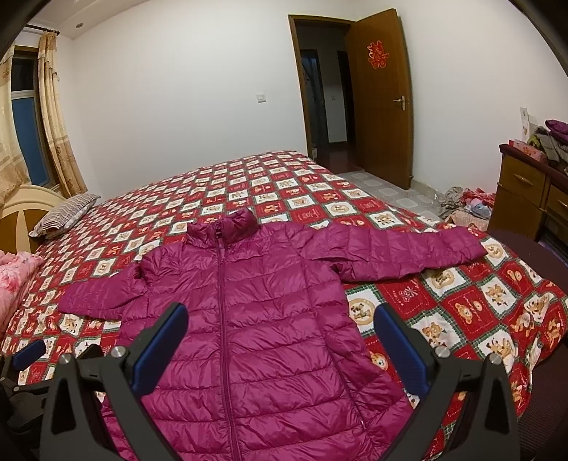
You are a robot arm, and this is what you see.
Camera-to-spot at pixel <347, 420> range in inches? Leave out the unit.
=> 7.0
What's the distance from my viewpoint to the open door at <380, 99> in inches? Leave out the unit.
=> 77.8
Could you estimate how far the spot at pixel <357, 360> is from the camera in inches? Leave out the unit.
=> 9.7
Is the spot at pixel <266, 225> nearer to the camera than the spot at pixel <412, 135>, or the other way round?
=> spot at pixel <266, 225>
In this picture, how far from the camera is the spot at pixel <133, 247> in inches? Leave out the unit.
=> 23.4
If I'm looking through this camera, how far away is the spot at pixel <468, 237> in inches? Leave out the unit.
=> 14.7
